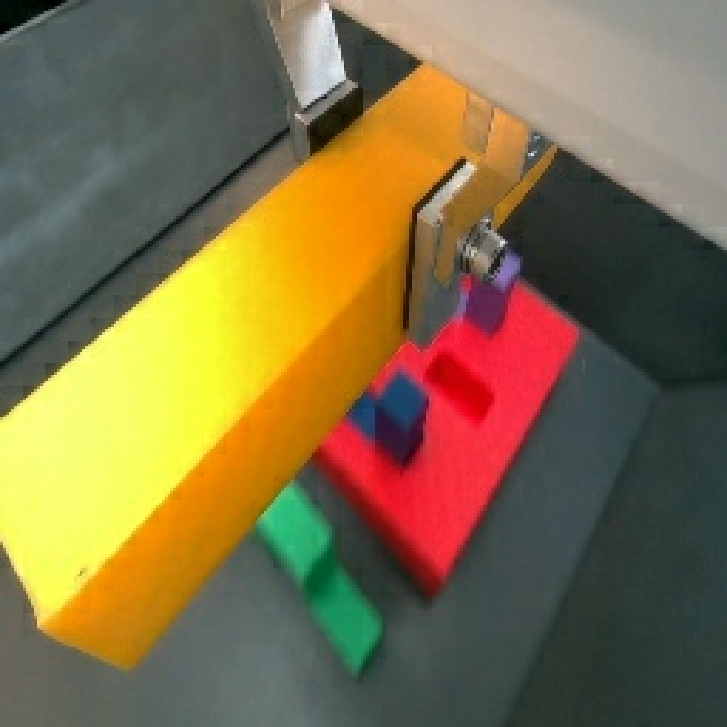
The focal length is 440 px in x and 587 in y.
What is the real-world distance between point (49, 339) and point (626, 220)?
2.001 ft

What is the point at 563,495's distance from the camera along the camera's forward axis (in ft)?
1.369

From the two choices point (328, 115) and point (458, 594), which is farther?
point (458, 594)

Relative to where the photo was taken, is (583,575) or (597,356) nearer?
(583,575)

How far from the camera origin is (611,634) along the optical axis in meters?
0.330

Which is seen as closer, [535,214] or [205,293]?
[205,293]

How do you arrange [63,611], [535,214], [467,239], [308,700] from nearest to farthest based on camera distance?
[63,611], [467,239], [308,700], [535,214]

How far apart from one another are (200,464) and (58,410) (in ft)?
0.116

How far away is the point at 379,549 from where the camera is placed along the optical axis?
15.63 inches

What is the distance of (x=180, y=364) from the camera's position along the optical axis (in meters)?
0.105

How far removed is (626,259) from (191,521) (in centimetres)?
45.8

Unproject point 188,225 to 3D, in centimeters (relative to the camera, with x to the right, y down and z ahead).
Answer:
(-21.4, -13.3, 56.8)

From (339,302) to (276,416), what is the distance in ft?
0.089

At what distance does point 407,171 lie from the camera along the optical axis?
138 mm

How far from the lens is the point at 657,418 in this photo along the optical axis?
43.9 centimetres

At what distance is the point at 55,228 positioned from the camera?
1.634ft

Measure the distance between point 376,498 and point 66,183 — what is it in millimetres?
441

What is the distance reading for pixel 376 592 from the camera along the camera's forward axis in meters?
0.381

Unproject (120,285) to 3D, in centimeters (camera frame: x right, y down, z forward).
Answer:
(-28.1, -7.0, 52.8)

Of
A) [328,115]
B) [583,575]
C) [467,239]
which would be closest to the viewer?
[467,239]

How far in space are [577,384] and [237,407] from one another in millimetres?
451

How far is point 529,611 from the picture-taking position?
374mm

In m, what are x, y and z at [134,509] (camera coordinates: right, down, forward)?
(-0.045, 0.023, 0.090)
